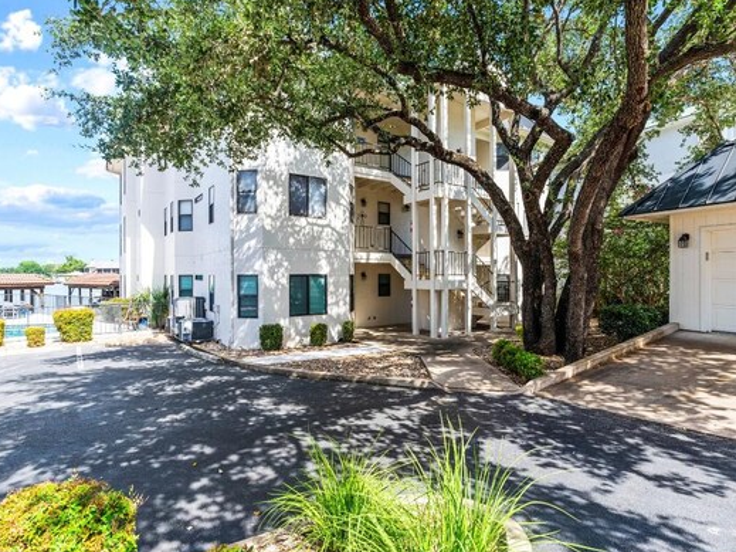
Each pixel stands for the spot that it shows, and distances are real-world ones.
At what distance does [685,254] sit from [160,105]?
531 inches

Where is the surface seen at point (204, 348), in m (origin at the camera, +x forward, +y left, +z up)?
(13.59, 5.35, -2.38)

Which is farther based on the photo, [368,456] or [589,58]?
[589,58]

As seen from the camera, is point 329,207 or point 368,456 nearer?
point 368,456

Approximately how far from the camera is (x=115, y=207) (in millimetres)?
27939

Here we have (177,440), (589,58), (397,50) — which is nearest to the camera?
(177,440)

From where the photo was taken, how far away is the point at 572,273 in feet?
30.5

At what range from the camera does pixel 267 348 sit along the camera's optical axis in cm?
1272

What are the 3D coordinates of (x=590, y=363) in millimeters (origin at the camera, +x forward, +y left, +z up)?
(8639, -4786, -1887)

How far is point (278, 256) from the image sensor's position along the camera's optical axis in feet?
44.0

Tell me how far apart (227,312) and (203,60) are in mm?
8240

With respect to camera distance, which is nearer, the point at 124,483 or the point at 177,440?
the point at 124,483

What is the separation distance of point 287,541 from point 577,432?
445 centimetres

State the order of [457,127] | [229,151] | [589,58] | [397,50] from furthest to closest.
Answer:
1. [457,127]
2. [229,151]
3. [589,58]
4. [397,50]

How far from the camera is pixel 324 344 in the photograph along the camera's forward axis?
1367 centimetres

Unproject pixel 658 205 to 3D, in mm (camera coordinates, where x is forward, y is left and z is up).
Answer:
(10408, -7561, 1841)

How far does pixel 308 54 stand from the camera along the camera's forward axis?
8.27m

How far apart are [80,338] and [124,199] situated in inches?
468

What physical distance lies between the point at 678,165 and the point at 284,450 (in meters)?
20.3

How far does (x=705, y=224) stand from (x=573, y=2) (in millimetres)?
6539

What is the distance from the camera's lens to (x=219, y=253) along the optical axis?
14.4 meters

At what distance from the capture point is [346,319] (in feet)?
47.8

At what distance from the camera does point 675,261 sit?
1092cm
